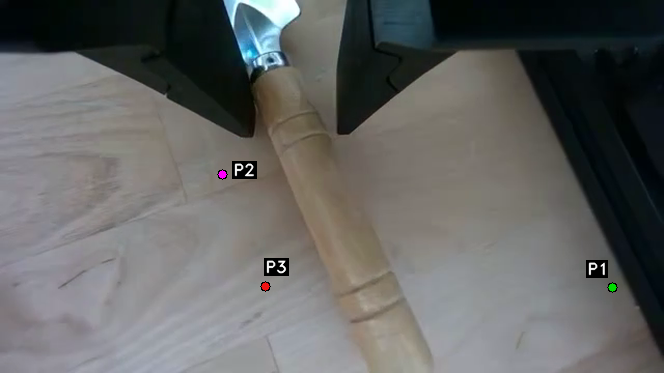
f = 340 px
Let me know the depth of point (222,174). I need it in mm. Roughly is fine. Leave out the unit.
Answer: 114
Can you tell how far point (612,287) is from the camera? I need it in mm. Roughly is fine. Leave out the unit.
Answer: 123
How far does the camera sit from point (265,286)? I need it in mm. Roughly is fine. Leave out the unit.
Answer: 108
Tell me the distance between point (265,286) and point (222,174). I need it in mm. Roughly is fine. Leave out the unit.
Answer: 40
